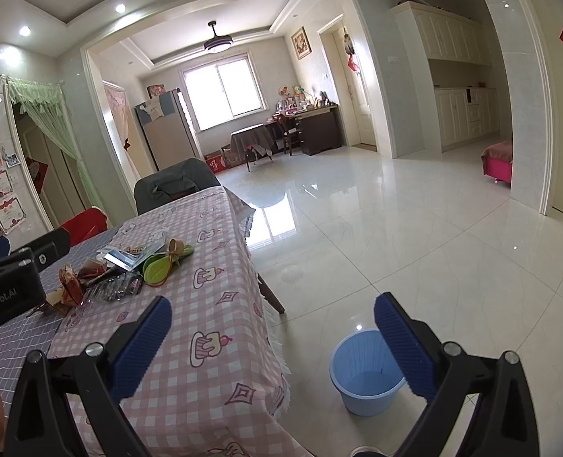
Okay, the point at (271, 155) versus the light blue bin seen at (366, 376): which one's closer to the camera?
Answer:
the light blue bin seen at (366, 376)
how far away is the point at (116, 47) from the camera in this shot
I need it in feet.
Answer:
6.7 feet
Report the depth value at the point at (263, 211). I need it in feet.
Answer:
8.1 feet
